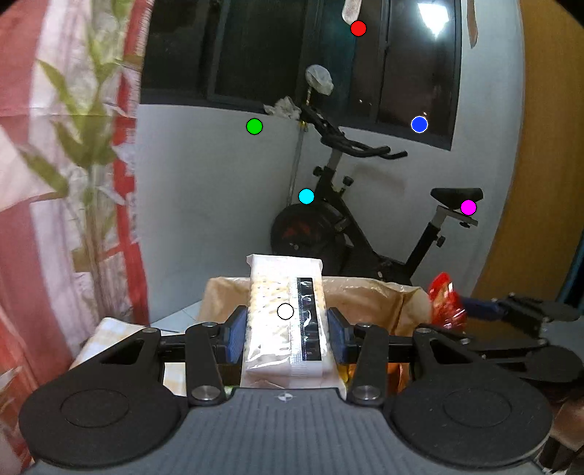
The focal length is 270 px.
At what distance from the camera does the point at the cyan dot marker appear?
Close to 1.66 m.

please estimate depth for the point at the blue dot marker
Estimated at 1.23 m.

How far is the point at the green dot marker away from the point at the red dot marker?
roughly 1.04 m

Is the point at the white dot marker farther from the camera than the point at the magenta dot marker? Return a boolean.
False

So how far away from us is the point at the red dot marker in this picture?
The point at the red dot marker sits about 1.30 m away.

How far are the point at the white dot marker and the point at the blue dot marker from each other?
approx 1.48 m

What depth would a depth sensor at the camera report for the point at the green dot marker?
Approximately 1.30 m.

